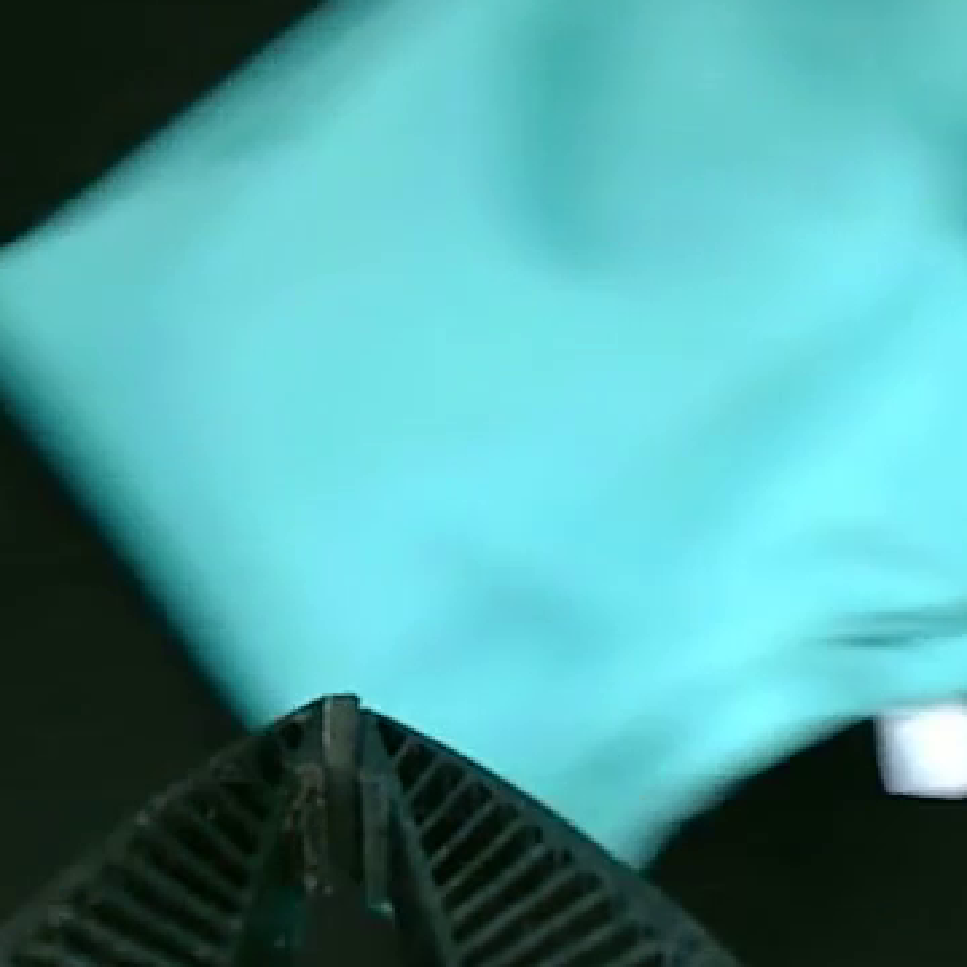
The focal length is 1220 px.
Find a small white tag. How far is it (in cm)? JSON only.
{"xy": [952, 748], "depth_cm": 20.2}
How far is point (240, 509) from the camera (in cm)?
20.0
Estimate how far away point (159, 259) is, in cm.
19.9
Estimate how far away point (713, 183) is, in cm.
19.8
